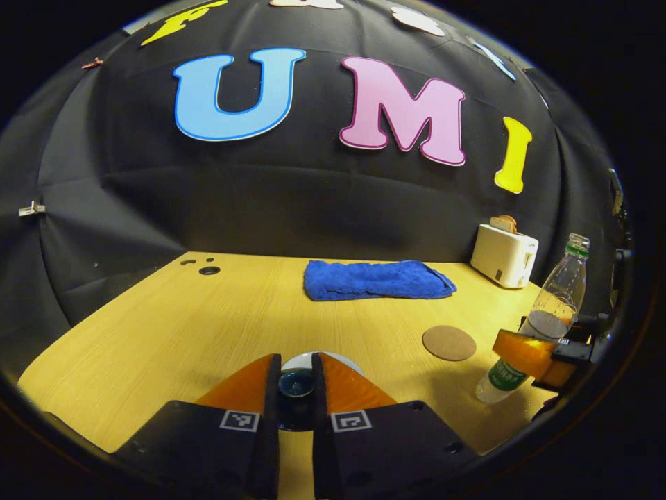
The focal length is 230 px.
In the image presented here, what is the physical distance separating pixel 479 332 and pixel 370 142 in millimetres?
493

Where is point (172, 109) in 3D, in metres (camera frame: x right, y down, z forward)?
(-0.367, -0.403, 0.333)

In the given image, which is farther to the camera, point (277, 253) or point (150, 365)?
point (277, 253)

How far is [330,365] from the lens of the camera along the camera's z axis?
117mm

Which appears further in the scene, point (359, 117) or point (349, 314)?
point (359, 117)

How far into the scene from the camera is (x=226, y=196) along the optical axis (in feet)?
1.636

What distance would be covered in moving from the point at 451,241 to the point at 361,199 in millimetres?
332

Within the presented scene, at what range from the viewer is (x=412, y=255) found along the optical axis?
0.649 meters

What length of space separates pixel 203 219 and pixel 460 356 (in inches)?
25.91

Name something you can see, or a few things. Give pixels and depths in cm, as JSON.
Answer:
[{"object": "bench", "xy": [180, 326], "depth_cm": 27.1}, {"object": "dark blue teacup lid", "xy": [296, 382], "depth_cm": 10.5}]

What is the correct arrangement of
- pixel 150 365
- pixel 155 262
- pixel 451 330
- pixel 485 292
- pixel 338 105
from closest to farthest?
pixel 150 365 → pixel 451 330 → pixel 338 105 → pixel 485 292 → pixel 155 262

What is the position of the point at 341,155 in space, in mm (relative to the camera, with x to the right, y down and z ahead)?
(27, -246, 476)

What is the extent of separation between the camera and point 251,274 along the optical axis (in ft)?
1.678

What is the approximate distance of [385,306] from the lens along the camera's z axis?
40.8 centimetres

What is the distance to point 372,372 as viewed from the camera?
234 millimetres

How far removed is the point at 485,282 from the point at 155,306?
0.805m

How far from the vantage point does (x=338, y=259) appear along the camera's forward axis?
63.7 centimetres

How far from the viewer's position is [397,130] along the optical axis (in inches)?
17.51
